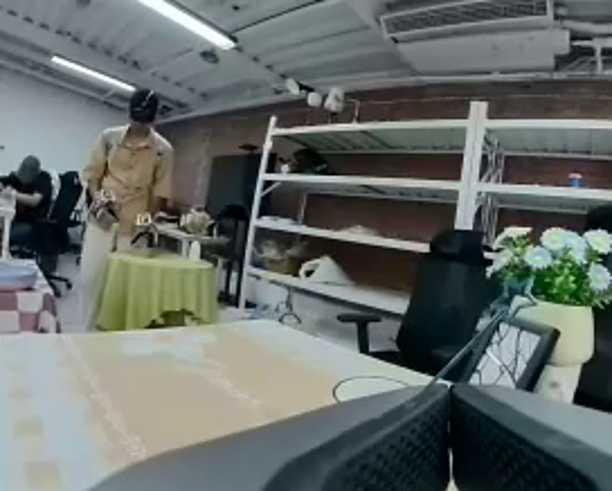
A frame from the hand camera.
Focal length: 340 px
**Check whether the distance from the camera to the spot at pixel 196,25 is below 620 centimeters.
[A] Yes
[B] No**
[A] Yes

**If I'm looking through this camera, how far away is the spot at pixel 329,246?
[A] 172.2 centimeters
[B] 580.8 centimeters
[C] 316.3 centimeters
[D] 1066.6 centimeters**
[C] 316.3 centimeters

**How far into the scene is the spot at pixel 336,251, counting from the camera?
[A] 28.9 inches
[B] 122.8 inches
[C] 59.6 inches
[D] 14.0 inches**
[B] 122.8 inches

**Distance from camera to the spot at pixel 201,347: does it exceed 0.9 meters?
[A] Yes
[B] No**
[B] No

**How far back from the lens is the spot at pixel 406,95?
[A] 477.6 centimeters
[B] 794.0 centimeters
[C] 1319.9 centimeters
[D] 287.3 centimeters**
[D] 287.3 centimeters

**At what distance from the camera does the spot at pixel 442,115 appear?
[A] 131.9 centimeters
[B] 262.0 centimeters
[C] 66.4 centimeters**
[B] 262.0 centimeters

